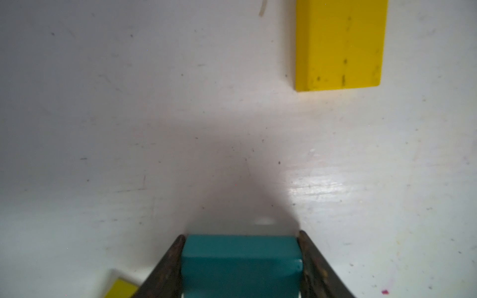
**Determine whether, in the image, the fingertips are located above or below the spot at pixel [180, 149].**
below

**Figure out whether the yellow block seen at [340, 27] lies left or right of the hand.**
right

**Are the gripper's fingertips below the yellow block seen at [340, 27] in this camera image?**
yes

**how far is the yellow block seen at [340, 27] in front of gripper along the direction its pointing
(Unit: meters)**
0.006m

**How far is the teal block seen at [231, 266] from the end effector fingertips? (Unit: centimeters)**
1.8cm

